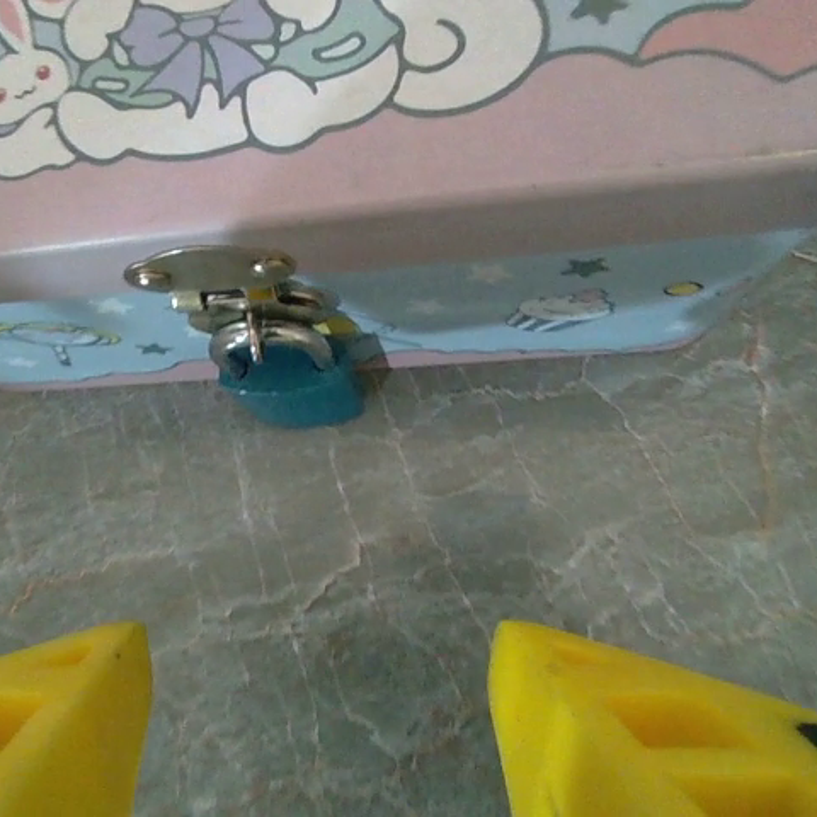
To get the tool pointing straight at the padlock near (291, 388), which way do I go and by how much? No need to be exact. Tell me briefly.
I'd say 5 millimetres to the left and 21 millimetres up.
Compute the displacement from the fingertips to the metal hasp near (213, 273) in the end-effector frame. No need to be exact. Reply in plain English.
About 14 millimetres to the left, 50 millimetres up and 16 millimetres forward.
I need the offset from my fingertips to the tin near (278, 154) along my own left/right, up/down and forward/back axes. No need to be exact. Reply in plain English.
5 millimetres to the left, 65 millimetres up and 13 millimetres forward, gripper frame.
The padlock near (291, 388): still ahead of the fingertips after they advance 32 millimetres in the direction they face?
Yes.
